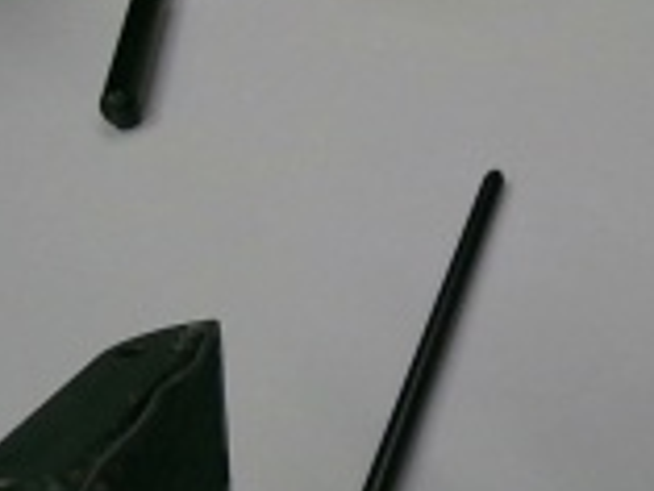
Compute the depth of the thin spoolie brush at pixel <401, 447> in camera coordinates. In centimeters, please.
18.2
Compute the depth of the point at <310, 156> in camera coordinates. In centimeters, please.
26.3
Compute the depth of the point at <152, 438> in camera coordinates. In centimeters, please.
8.1
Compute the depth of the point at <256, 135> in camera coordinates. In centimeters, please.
27.6
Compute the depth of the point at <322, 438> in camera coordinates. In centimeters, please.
19.1
